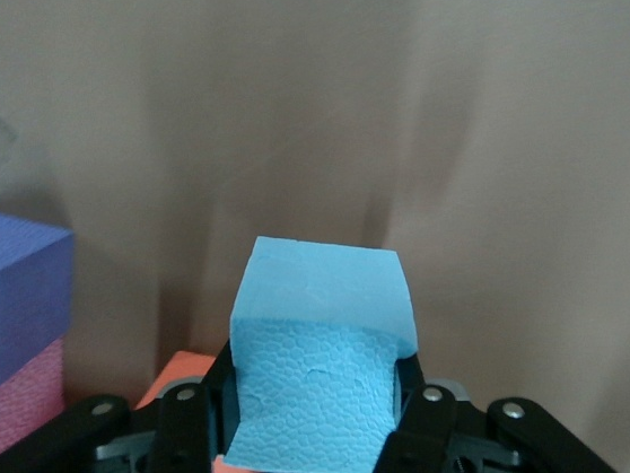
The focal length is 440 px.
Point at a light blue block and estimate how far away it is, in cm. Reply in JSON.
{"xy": [323, 321], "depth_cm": 13.2}
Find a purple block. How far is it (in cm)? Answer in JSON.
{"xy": [26, 255], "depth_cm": 19.4}
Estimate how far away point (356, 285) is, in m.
0.152
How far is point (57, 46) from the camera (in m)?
0.198
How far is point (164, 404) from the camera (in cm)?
11.2
